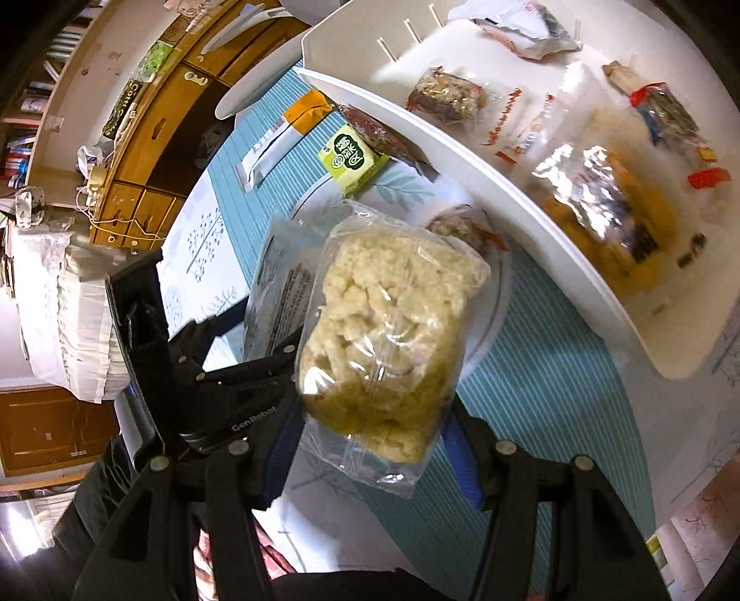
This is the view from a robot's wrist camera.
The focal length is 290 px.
How far apart, point to point, are the spot at pixel (349, 275) and the white basket at (508, 184) in cm? Return JSON.
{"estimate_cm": 7.1}
How far apart, point to point, are the nut bar at (448, 96) and the spot at pixel (211, 289) in cm? Return JSON.
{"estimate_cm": 32.4}
How far apart, point to point, are the spot at pixel (226, 386) and the spot at pixel (361, 142) in cm? Return JSON.
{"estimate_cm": 20.4}
How far apart, point to point, are the spot at pixel (328, 381) and the spot at pixel (470, 507) in cm? Return JSON.
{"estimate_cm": 17.7}
For the spot at pixel (349, 275) and the nut bar at (448, 96), whose distance to the camera is larger? Return JSON.
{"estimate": "nut bar at (448, 96)"}
The white basket at (508, 184) or the spot at pixel (226, 386): which one is nearer the camera? Return JSON.
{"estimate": "white basket at (508, 184)"}
Quick one: depth of the spot at pixel (470, 507) in cm? Return JSON.
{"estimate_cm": 18.0}
